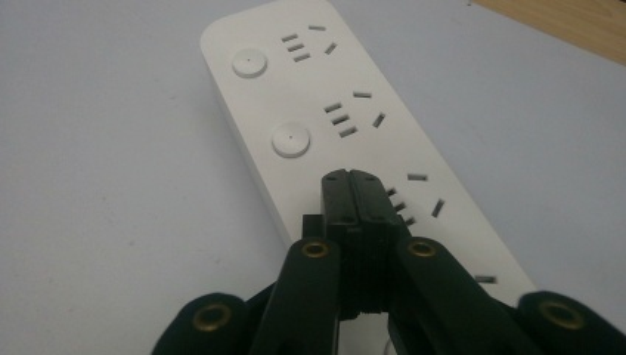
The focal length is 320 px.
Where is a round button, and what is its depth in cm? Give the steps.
Pixel: (248, 61)
Opposite edges: (232, 63), (266, 63)
Span in the image = 266 − 232 = 34 px
Real span ≈ 1.4 cm
Depth = focal length × real span ÷ span in the image = 320 × 1.4 ÷ 34 = 13.2 cm
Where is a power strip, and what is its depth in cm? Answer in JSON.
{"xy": [322, 120], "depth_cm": 12.8}
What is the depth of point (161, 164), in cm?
15.1
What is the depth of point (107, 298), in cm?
12.7
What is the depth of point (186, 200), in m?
0.145
